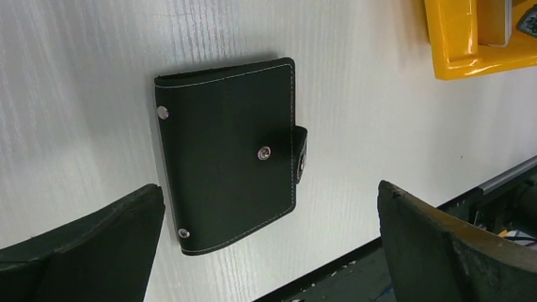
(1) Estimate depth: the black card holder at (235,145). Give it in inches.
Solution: Estimated at 7.9in.
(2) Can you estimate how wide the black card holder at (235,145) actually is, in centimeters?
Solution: The black card holder at (235,145): about 8.3cm.
